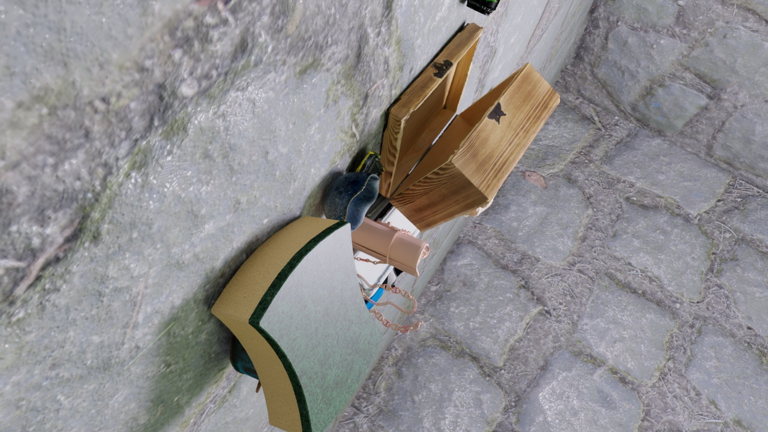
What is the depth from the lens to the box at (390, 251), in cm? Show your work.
Opposite edges: (357, 272), (427, 243)
True size across the view ≈ 15.5 cm
Size in pixels = √((427 - 357)² + (272 - 243)²) = 76 px
Focal length ≈ 550 px
Depth = focal length · true size / size in pixels = 550 · 15.5 / 76 = 112.2 cm
